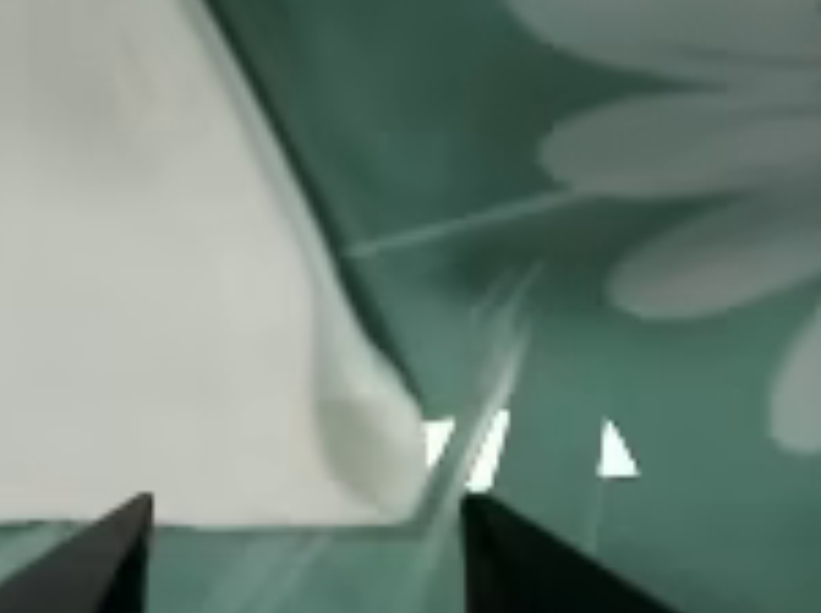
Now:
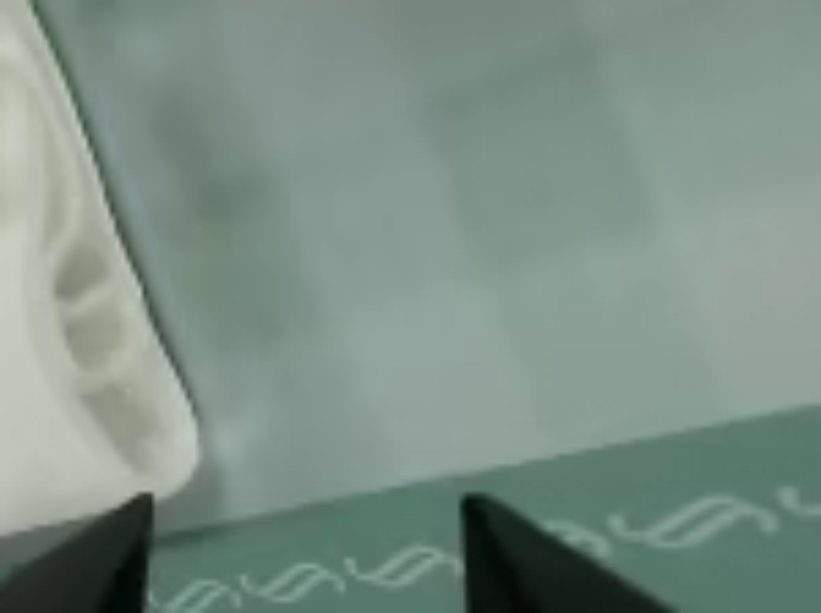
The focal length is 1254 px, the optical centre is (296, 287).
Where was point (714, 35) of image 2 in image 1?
out of view
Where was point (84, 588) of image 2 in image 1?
on the gripper
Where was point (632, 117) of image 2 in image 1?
out of view
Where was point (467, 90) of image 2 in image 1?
out of view
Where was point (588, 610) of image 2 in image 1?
on the gripper
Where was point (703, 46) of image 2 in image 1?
out of view
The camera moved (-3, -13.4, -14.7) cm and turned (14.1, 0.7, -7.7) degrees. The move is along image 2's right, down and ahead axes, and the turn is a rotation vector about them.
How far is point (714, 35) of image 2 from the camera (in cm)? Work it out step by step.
Same point in image 1: out of view, so can't triangulate
Depth ~ 23.4 cm
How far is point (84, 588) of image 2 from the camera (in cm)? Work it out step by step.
Same point in image 1: it moves with the camera, so can't triangulate
Depth ~ 15.5 cm
